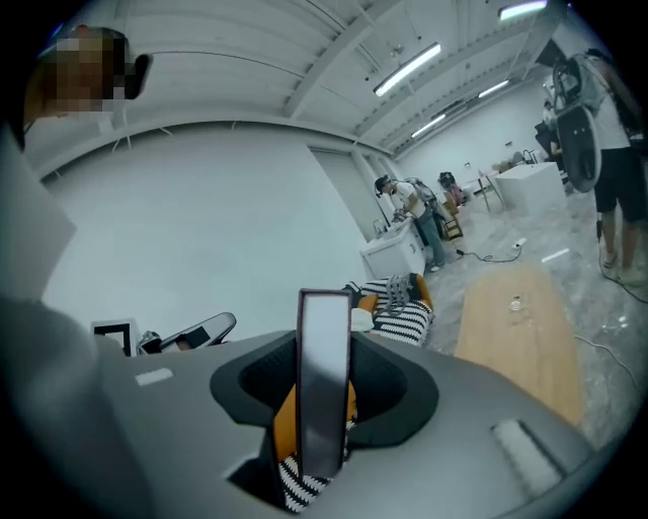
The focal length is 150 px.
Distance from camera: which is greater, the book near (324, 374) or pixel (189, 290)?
Pixel (189, 290).
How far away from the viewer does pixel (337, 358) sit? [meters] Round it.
0.09m.
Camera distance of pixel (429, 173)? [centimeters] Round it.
371cm.
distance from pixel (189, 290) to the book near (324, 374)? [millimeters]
975mm.
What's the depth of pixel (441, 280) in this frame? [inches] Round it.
63in.
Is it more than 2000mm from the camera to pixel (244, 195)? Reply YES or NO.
NO.
